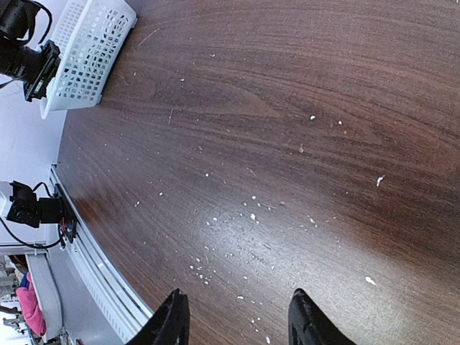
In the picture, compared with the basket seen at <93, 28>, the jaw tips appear lower.
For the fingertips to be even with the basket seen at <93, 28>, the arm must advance 30 cm.
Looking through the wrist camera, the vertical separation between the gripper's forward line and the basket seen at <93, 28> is 17 cm up.
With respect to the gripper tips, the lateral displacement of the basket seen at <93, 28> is 22 cm to the left.
